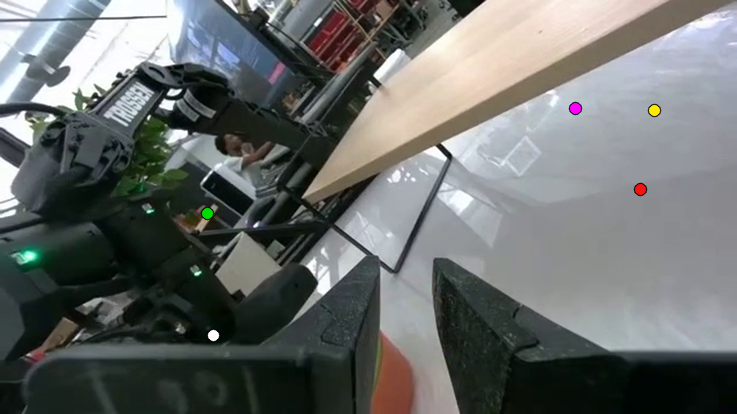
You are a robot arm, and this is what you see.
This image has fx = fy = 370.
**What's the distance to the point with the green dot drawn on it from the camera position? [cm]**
279.8

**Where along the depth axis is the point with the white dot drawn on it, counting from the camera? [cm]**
28.6

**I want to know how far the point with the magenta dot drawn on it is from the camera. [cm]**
38.4

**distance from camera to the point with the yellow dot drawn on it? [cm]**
30.0

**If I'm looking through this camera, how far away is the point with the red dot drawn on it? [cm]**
26.5

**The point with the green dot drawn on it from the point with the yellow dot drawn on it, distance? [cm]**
290.5

